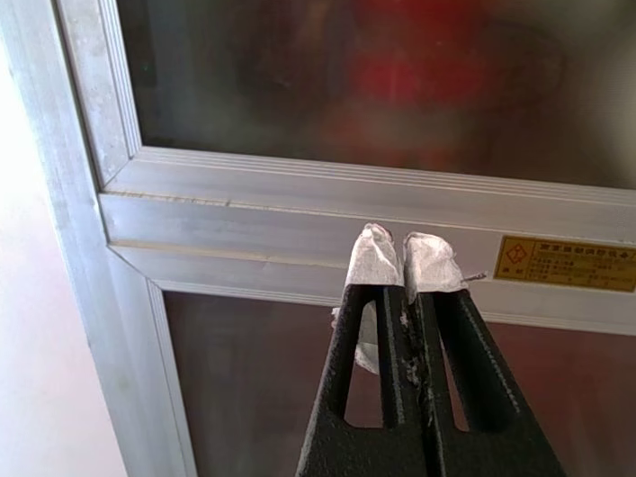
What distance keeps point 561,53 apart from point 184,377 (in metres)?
0.354

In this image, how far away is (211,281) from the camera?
0.404 m

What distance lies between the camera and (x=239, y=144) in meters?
0.363

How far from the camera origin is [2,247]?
2.356ft

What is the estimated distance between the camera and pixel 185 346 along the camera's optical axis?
0.446 meters

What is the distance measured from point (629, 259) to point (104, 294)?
0.358 metres

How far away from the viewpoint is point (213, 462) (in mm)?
521

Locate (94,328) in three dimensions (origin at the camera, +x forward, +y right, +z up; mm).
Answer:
(448, -171, -70)

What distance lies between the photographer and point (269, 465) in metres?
0.512

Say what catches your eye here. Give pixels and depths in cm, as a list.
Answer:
- fire hydrant cabinet (80, 216): 39.6 cm

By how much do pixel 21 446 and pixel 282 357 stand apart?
0.734m

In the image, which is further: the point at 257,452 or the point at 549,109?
the point at 257,452

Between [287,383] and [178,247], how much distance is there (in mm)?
139

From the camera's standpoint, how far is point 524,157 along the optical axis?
33.8 centimetres

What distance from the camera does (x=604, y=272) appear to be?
0.350 meters

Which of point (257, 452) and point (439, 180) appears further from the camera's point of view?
point (257, 452)

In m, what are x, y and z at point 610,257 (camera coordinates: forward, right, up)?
(0.345, 0.179, -0.012)
